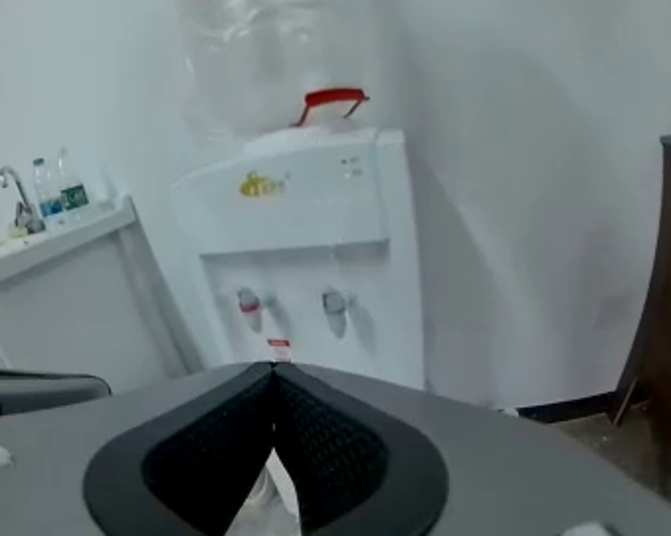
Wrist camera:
The estimated distance from pixel (x=291, y=24) to the dispenser seen at (x=305, y=232) is twenty-three centimetres.
The distance separating pixel (x=179, y=364) and pixel (x=278, y=341) is roughly sixty-seven centimetres.
The dispenser seen at (x=305, y=232) has a depth from the camera of thirty-one centimetres.
The distance between the lens and pixel (x=398, y=86) is forty-four centimetres.
In the real scene, pixel (x=398, y=86) and pixel (x=147, y=99) are separated by fifty-three centimetres, point to point.
Between pixel (x=278, y=341) and pixel (x=147, y=99), the object deeper in the scene is pixel (x=147, y=99).
Pixel (x=262, y=20) lies at roughly twenty-five centimetres from the camera.
For pixel (x=179, y=364) versus pixel (x=291, y=24), the deeper object is pixel (x=179, y=364).
